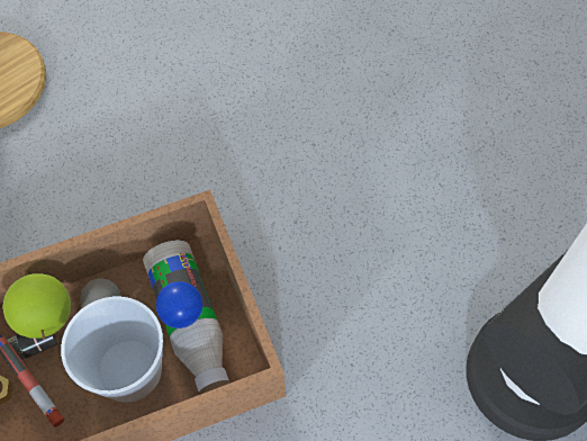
* **depth of the marker at (27,378):** 30 inches
* **the ball at (179,305) distance to camera:** 29 inches
* **camera depth of the bottle at (205,331):** 30 inches
